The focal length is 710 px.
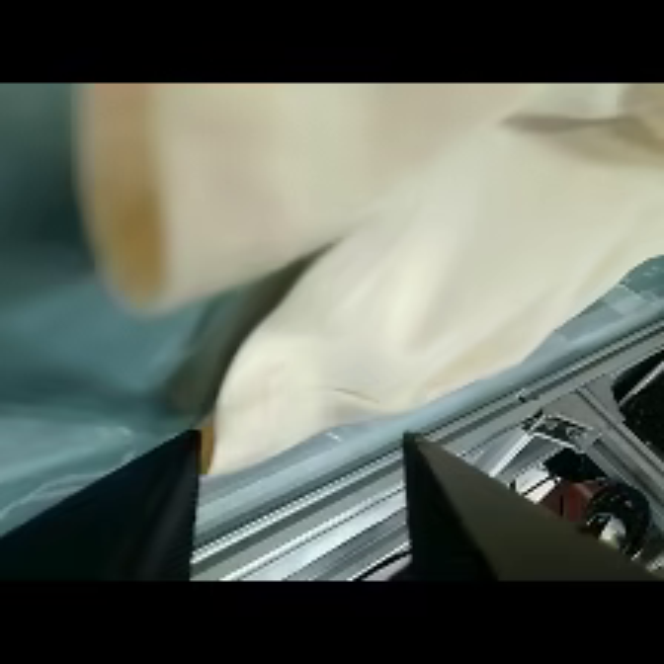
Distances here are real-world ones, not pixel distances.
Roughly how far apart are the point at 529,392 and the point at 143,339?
29.0 cm

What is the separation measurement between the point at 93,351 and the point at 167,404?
3.2 centimetres

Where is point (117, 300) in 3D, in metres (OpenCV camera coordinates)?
(-0.033, -0.007, 0.120)

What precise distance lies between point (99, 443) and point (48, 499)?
0.060 ft

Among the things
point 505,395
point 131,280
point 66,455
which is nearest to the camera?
point 131,280

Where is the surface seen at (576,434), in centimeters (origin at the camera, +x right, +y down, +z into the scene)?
(15.3, 5.2, 40.7)

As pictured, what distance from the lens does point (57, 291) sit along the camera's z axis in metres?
0.111

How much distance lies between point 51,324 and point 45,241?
0.018 m

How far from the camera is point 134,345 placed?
133 mm

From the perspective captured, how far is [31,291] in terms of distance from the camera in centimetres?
10.7

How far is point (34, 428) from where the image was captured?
13.4cm

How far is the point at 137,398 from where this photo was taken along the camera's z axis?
5.78 inches

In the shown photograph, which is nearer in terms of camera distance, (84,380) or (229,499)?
(84,380)

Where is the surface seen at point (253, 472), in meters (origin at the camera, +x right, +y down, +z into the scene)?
(-0.019, 0.044, 0.242)

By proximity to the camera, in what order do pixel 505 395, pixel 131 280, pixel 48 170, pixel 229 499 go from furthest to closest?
1. pixel 505 395
2. pixel 229 499
3. pixel 131 280
4. pixel 48 170

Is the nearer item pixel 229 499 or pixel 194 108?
pixel 194 108

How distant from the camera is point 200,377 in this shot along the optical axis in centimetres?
15.6

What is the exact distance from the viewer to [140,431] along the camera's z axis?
0.516 feet

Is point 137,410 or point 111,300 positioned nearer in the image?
point 111,300

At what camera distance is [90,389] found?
135mm

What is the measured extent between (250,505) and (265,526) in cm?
2.0

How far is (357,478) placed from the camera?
302 mm
